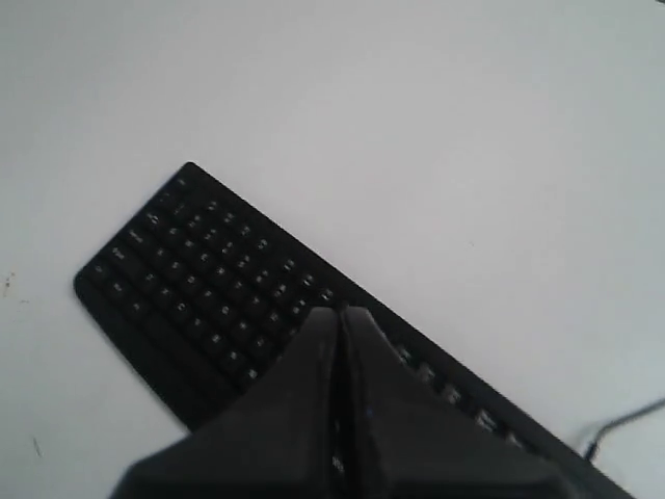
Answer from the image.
lens-to-keyboard located at [208, 296] distance	38.4 cm
distance between the keyboard located at [208, 296] and the surface at [519, 337]	22.4 cm
the surface at [51, 318] range from camera	41.7 cm
lens-to-surface at [519, 337] distance	35.0 cm
lens-to-surface at [480, 297] distance	36.7 cm
closer one (the surface at [422, 228], the surface at [584, 329])	The surface at [584, 329]
the surface at [584, 121] camera range	42.0 cm
